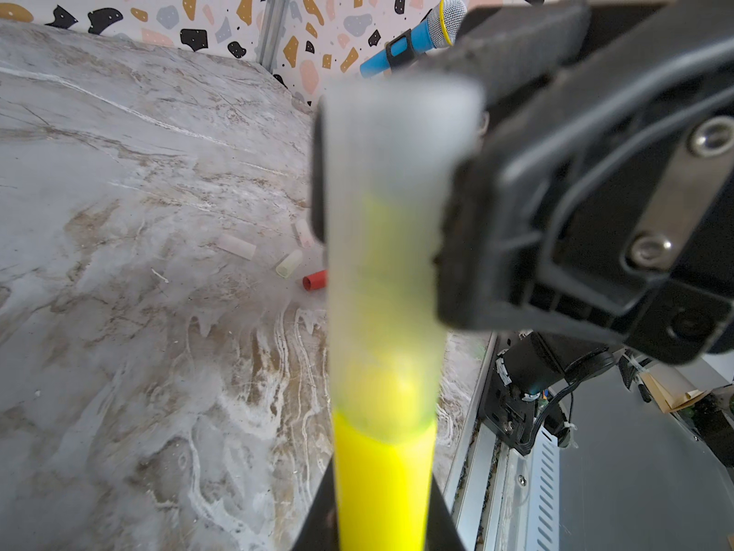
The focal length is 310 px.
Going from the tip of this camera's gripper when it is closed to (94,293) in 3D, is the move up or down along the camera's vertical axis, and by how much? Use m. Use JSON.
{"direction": "up", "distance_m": 0.041}

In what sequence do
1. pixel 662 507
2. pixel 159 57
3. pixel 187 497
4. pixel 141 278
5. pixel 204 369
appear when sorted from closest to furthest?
1. pixel 187 497
2. pixel 204 369
3. pixel 141 278
4. pixel 662 507
5. pixel 159 57

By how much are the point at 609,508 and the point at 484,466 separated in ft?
0.651

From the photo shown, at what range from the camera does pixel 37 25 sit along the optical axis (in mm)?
427

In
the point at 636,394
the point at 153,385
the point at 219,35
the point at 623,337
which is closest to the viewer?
the point at 623,337

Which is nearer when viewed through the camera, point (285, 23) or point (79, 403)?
point (79, 403)

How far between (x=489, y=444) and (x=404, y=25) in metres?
0.681

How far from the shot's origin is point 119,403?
8.28 inches

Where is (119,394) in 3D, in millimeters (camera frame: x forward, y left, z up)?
(214, 164, -75)

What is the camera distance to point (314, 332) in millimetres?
318

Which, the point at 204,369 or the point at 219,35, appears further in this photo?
the point at 219,35

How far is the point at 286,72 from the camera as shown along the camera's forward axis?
2.507ft

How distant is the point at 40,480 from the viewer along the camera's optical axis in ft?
0.569

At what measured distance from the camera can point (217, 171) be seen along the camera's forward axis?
40.9cm

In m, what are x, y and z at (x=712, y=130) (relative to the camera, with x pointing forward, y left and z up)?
(0.054, -0.064, 0.025)

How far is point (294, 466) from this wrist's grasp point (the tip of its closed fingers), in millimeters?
171

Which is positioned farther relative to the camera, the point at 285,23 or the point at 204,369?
the point at 285,23

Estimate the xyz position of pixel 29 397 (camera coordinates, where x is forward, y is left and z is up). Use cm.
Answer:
(19.4, 20.0, -6.8)

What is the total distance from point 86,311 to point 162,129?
10.54 inches

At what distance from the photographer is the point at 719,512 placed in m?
0.461

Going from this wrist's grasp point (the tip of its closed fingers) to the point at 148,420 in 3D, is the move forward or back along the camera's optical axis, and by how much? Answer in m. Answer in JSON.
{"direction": "forward", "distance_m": 0.118}

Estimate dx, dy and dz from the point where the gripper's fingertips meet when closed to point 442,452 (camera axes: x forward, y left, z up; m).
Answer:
(0.204, -0.069, -0.111)

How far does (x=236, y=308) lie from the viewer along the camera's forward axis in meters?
0.296

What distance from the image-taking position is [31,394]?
19.5 cm

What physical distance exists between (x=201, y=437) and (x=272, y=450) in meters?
0.049

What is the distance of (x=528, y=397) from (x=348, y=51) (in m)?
0.703

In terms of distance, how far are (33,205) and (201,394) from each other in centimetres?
20.5
